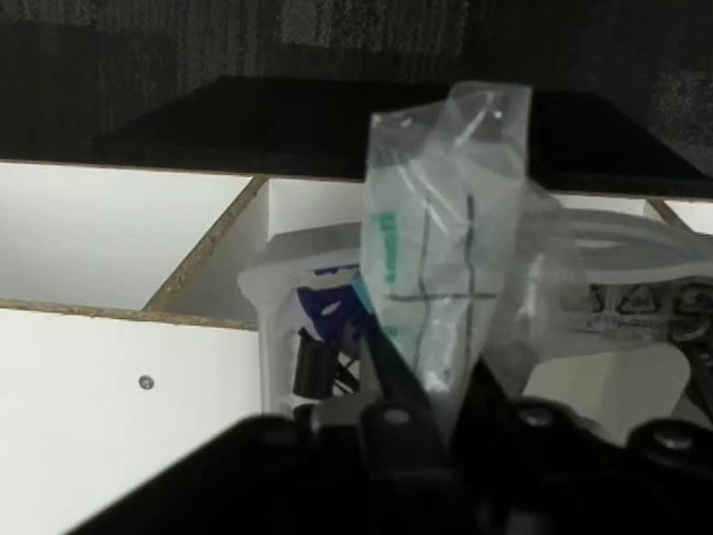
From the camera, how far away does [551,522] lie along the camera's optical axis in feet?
0.345

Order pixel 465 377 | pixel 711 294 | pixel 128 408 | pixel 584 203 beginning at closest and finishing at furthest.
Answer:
pixel 465 377 < pixel 711 294 < pixel 128 408 < pixel 584 203

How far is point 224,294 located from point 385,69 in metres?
0.675

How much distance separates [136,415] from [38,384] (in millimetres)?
53

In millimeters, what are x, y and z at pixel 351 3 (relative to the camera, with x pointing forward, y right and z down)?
(1077, -9, -339)

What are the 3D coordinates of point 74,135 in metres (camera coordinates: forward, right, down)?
(1.168, -0.414, -0.194)

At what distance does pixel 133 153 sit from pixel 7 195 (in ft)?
0.381

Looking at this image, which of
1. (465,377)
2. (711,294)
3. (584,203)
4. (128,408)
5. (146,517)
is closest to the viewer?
(146,517)

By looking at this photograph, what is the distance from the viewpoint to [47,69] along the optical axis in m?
1.138

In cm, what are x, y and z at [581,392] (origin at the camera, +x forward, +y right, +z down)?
(21.4, 5.7, 3.2)

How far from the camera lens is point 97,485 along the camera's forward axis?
407 mm

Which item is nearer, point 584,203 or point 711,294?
point 711,294

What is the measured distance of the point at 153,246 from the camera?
678mm

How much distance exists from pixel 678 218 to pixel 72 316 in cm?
42.4

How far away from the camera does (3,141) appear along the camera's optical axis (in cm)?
118.1

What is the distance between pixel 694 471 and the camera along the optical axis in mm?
117

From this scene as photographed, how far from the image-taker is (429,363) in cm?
14.7

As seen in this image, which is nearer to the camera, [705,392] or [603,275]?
[603,275]

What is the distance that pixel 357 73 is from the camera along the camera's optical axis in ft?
3.626

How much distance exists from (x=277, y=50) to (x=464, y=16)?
0.803 ft

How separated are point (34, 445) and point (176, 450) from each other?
77 millimetres

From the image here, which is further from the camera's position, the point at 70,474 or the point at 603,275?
the point at 70,474

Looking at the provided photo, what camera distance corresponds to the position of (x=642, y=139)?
806 mm
